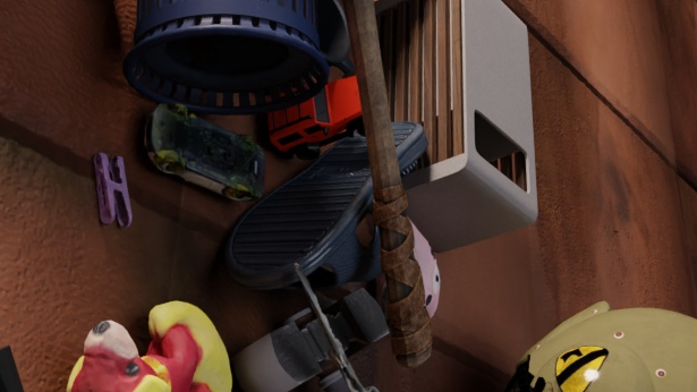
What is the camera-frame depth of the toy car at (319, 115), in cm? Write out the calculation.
Edge pixels: (268, 143), (360, 95)
True size across the line of sight ≈ 8.2 cm
Size in pixels = √((360 - 268)² + (143 - 95)²) = 104 px
Focal length ≈ 1040 px
Depth = focal length × true size / size in pixels = 1040 × 8.2 / 104 = 82.0 cm
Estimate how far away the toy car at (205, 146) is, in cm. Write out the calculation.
Edge pixels: (146, 129), (264, 176)
True size across the line of sight ≈ 9.2 cm
Size in pixels = √((264 - 146)² + (176 - 129)²) = 127 px
Depth = focal length × true size / size in pixels = 1040 × 9.2 / 127 = 75.3 cm
